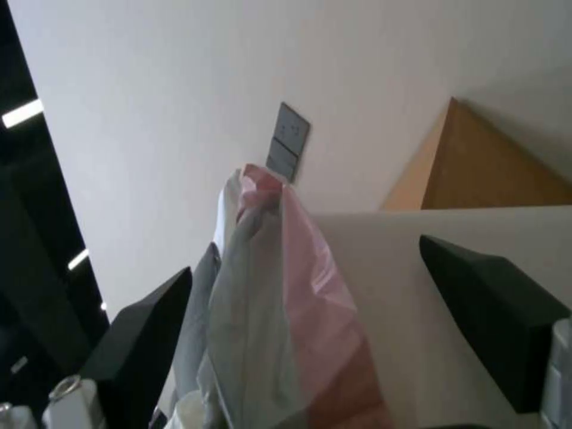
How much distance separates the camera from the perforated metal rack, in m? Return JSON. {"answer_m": null}
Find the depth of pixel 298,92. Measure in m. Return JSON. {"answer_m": 0.714}
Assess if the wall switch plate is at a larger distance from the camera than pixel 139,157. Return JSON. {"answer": false}
